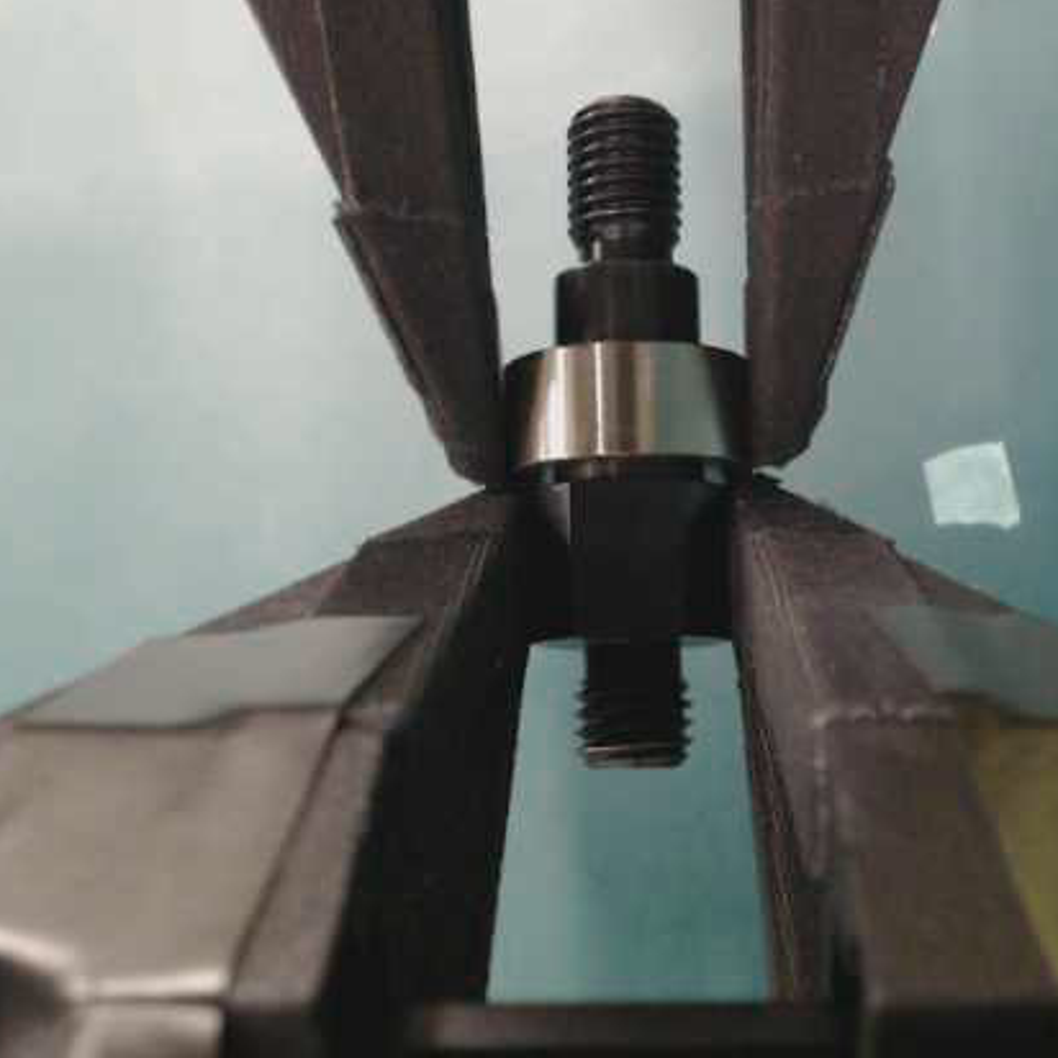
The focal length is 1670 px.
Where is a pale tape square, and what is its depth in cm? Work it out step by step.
Position in the image: (971, 486)
Endpoints: (924, 500), (1015, 482)
Apparent span = √((1015 - 924)² + (500 - 482)²) = 93 px
Real span ≈ 1.2 cm
Distance = focal length · real span / apparent span = 1670 · 1.2 / 93 = 21.5 cm
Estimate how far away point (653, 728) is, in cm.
15.5
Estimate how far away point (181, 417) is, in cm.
25.3
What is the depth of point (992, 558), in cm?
21.6
